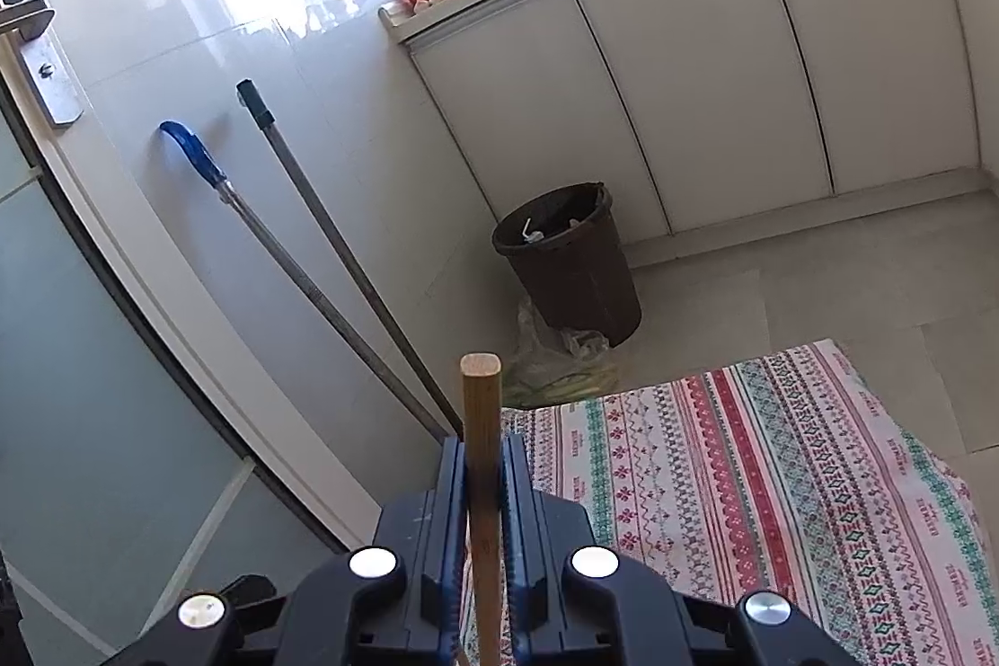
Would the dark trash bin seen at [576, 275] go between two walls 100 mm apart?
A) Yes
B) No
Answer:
B) No
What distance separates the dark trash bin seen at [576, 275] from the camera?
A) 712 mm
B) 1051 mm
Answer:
B) 1051 mm
